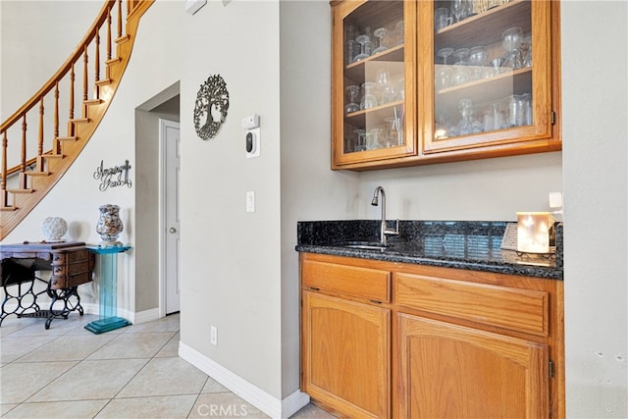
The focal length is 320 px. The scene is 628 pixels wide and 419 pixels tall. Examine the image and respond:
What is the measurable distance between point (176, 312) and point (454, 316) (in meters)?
3.10

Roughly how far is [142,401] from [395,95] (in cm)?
224

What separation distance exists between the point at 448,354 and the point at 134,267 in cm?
294

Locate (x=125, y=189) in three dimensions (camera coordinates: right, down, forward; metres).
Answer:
(-1.88, -0.20, 3.15)

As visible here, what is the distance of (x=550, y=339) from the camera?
3.36 ft

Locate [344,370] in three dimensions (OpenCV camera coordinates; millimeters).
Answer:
(152, 792, 1556)

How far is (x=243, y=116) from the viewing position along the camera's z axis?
1860 millimetres

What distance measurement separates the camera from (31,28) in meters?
4.36

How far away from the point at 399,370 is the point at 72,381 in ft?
6.75

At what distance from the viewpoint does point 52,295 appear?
10.4ft

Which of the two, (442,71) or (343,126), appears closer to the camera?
(442,71)

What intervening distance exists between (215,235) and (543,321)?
68.4 inches

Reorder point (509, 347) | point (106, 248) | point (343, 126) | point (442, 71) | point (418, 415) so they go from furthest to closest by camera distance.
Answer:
point (106, 248) → point (343, 126) → point (442, 71) → point (418, 415) → point (509, 347)

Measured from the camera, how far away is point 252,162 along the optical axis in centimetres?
180

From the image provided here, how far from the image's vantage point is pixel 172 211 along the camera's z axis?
3.38 m

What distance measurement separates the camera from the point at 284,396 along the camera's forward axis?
1660 millimetres

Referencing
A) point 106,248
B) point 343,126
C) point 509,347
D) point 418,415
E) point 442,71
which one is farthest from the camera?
point 106,248

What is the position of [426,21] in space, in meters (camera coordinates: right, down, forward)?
(0.56, -0.94, 1.58)

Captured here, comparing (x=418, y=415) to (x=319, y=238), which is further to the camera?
(x=319, y=238)

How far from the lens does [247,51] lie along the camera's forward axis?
1.84 m

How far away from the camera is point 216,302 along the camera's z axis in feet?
6.72

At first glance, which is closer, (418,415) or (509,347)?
(509,347)

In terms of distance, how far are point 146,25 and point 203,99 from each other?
5.15 ft
